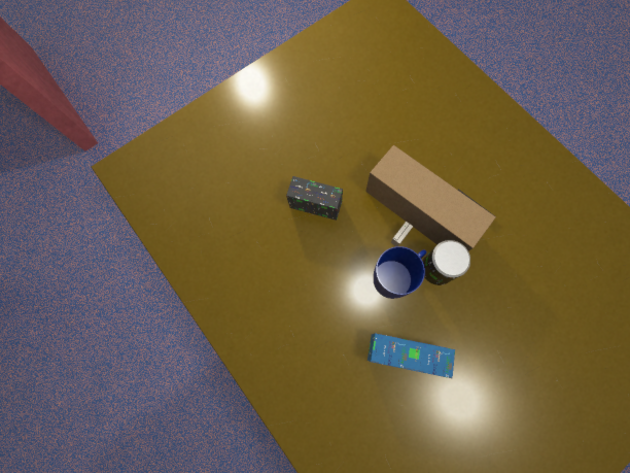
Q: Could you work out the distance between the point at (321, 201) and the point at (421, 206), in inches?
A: 8
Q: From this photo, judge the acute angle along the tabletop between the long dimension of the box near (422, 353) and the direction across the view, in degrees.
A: 12
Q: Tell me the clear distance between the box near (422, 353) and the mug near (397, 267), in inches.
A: 3
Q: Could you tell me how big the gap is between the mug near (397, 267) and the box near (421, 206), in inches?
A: 2
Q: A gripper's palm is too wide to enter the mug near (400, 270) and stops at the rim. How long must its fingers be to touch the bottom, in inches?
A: 4
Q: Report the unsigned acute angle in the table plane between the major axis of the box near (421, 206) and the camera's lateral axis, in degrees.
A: 40
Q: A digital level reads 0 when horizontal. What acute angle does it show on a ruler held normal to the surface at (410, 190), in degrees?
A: 90
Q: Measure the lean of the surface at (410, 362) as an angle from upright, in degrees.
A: 90
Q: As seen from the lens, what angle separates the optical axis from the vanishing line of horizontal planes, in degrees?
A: 74
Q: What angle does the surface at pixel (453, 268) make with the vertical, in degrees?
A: 90
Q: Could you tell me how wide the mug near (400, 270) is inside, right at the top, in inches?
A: 4
